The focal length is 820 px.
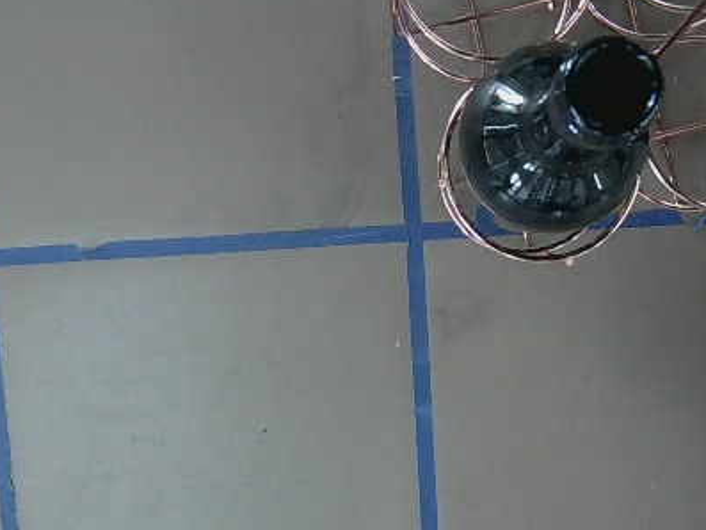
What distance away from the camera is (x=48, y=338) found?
0.49 meters

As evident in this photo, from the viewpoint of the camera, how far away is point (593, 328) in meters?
0.46

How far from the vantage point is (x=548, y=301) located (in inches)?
18.20

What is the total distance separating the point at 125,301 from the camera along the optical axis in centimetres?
48.4

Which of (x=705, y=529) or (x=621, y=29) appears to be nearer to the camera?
(x=621, y=29)

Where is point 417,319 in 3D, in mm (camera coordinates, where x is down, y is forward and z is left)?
(31, 470, -37)

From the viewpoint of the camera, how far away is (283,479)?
0.48 meters

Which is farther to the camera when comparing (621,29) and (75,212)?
(75,212)

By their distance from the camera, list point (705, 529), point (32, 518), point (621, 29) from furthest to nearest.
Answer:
point (32, 518)
point (705, 529)
point (621, 29)

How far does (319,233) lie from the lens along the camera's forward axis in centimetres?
47.1

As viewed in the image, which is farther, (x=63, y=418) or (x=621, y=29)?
(x=63, y=418)

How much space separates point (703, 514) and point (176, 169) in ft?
1.20

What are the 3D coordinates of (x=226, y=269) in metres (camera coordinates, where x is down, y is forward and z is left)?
(0.003, 0.478, 0.071)

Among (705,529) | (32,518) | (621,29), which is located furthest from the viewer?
(32,518)

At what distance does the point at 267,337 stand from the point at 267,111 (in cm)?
12.7

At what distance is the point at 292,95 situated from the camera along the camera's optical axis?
46.6 cm

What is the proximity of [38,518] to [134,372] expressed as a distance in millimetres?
105

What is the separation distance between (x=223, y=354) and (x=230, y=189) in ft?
0.31

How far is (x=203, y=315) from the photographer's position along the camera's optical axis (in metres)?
0.48

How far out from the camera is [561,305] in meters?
0.46

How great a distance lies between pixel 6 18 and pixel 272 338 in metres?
0.23

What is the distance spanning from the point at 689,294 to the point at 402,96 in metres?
0.20

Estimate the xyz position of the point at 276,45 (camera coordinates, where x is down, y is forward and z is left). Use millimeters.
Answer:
(-121, 465, 42)
